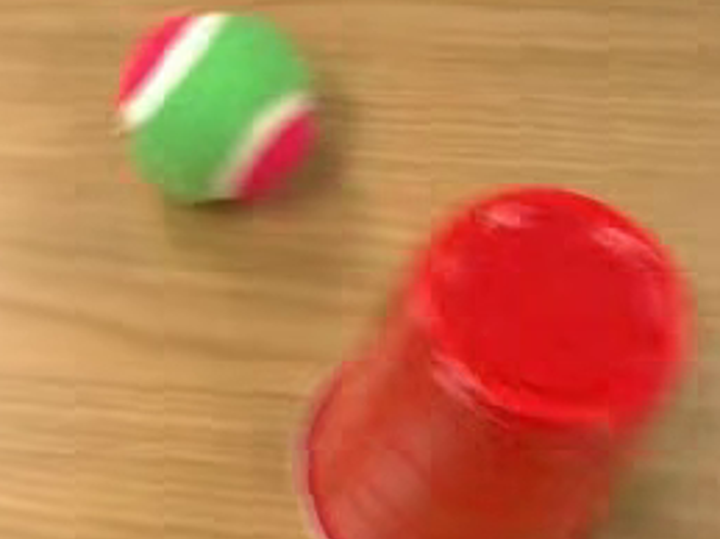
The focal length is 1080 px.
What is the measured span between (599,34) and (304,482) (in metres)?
0.223

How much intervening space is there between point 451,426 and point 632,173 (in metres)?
0.196

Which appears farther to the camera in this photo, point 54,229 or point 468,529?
point 54,229

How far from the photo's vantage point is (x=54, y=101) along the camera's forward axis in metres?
0.407

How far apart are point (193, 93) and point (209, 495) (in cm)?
12.8

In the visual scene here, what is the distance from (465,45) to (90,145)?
153 millimetres

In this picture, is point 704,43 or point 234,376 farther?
point 704,43

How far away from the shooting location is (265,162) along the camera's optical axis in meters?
0.359

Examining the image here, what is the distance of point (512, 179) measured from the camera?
0.414 meters

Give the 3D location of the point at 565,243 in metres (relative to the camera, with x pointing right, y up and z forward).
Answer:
(0.046, 0.006, 0.265)

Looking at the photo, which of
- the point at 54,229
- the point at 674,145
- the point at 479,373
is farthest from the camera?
the point at 674,145

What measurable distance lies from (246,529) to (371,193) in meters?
0.135

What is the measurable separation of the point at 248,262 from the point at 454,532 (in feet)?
0.438

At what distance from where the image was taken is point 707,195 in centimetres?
42.1

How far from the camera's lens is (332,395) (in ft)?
1.180

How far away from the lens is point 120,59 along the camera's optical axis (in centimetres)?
42.1

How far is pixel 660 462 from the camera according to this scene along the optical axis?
1.198ft

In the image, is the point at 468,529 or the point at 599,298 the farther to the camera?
the point at 468,529

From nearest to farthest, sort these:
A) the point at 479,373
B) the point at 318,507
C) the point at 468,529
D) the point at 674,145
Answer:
the point at 479,373 → the point at 468,529 → the point at 318,507 → the point at 674,145

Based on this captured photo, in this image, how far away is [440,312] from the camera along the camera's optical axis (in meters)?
0.251

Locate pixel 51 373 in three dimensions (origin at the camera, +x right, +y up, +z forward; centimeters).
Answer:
(-10.3, -3.5, 35.1)

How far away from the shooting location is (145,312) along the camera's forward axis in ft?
1.203

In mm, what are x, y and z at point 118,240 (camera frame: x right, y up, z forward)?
(-86, 11, 380)
